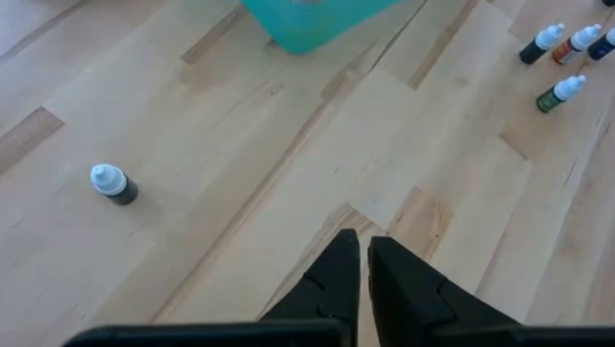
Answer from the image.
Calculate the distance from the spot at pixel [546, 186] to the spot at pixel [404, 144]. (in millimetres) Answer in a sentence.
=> The segment joining the spot at pixel [546, 186] and the spot at pixel [404, 144] has a length of 140 mm.
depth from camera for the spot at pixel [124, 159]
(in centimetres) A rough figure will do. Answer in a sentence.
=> The spot at pixel [124, 159] appears at a camera distance of 28 cm.
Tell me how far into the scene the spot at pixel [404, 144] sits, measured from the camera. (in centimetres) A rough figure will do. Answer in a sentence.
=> The spot at pixel [404, 144] is at a depth of 32 cm.
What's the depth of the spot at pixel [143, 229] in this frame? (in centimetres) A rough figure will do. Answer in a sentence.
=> The range from the camera to the spot at pixel [143, 229] is 27 cm.
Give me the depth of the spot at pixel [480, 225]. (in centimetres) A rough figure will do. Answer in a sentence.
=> The spot at pixel [480, 225] lies at roughly 30 cm from the camera.
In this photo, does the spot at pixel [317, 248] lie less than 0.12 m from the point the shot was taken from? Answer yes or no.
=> no
